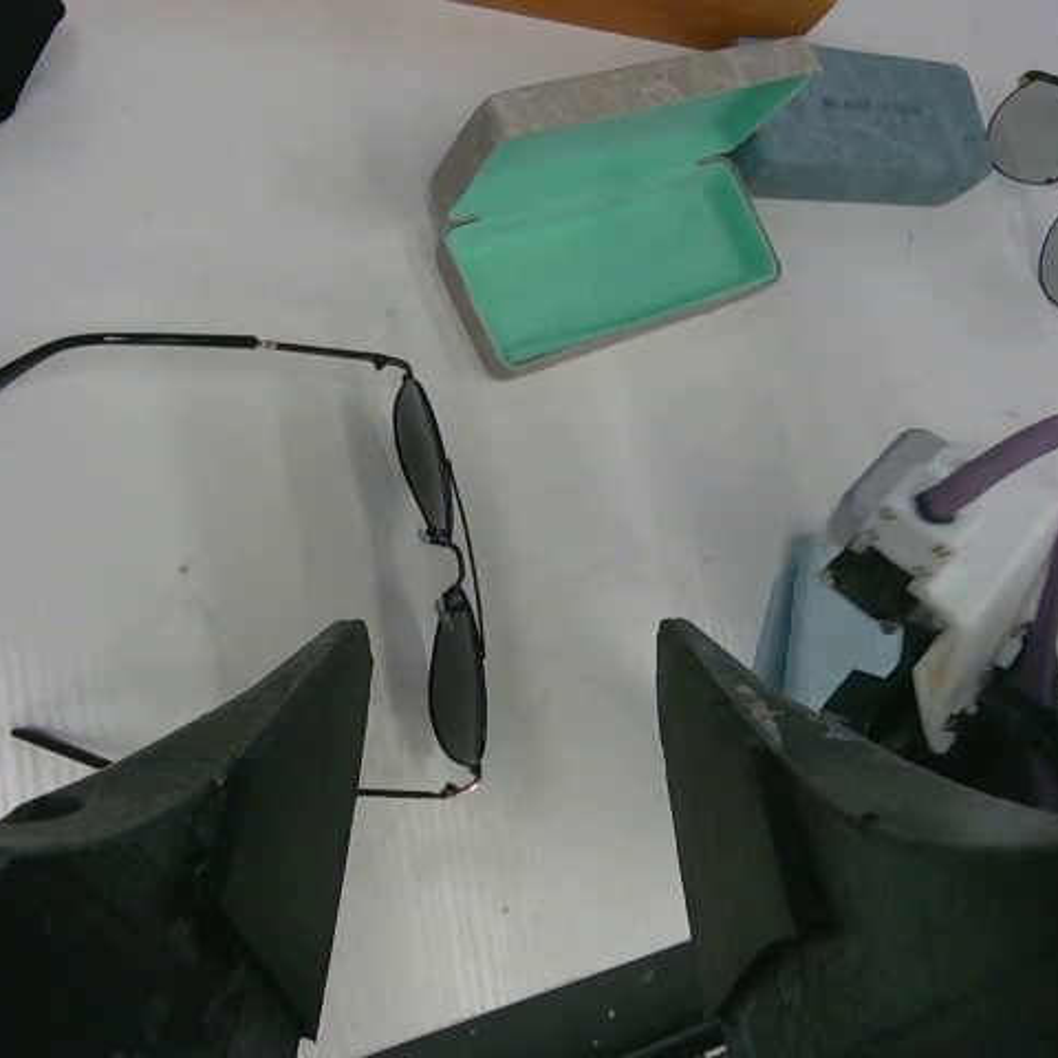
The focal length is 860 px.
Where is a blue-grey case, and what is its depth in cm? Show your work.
Pixel: (889, 131)
Edge pixels: (860, 202), (868, 52)
Size in the image = √((868 − 860)² + (202 − 52)²) = 150 px
Real size ≈ 7.3 cm
Distance = focal length × real size / size in the image = 860 × 7.3 / 150 = 41.9 cm
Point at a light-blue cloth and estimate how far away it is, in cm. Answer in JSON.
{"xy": [814, 638], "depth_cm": 39.4}
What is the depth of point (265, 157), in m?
0.34
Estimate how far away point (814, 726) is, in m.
0.10
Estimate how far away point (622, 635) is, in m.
0.36
